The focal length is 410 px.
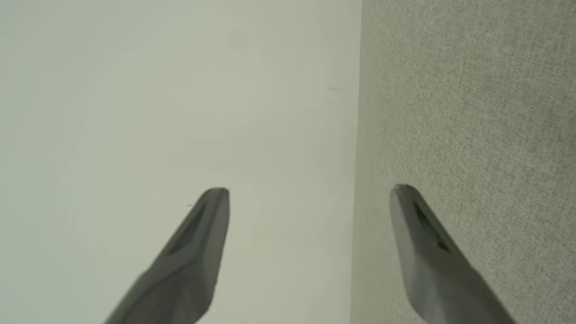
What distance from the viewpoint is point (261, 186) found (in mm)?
578

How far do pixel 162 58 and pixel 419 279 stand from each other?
1.589ft

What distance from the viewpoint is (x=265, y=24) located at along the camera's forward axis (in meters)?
0.499

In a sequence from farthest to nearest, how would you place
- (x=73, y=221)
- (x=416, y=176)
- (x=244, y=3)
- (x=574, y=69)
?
(x=73, y=221) → (x=244, y=3) → (x=416, y=176) → (x=574, y=69)

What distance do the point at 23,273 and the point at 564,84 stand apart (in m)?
0.693

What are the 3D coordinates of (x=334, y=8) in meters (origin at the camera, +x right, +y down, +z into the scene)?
(0.058, -0.185, 0.497)

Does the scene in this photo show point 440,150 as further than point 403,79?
No

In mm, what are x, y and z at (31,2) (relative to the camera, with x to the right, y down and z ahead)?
(-286, -179, 485)

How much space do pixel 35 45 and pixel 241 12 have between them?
0.243 m

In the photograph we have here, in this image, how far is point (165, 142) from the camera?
0.546m

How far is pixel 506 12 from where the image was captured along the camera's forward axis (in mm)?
172

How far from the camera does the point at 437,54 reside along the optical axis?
246 mm

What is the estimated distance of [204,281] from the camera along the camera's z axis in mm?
90

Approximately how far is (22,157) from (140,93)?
17.8 centimetres

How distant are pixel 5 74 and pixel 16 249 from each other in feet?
0.803

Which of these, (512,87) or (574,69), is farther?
(512,87)

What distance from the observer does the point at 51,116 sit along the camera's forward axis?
0.530 m

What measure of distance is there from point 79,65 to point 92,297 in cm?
34.3

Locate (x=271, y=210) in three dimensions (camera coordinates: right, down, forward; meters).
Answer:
(-0.022, 0.070, 0.593)

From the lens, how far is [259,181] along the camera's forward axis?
57.4 centimetres

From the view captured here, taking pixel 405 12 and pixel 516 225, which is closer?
pixel 516 225

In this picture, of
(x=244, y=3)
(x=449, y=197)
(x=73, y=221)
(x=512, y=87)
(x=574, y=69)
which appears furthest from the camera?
(x=73, y=221)

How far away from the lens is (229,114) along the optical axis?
535 millimetres
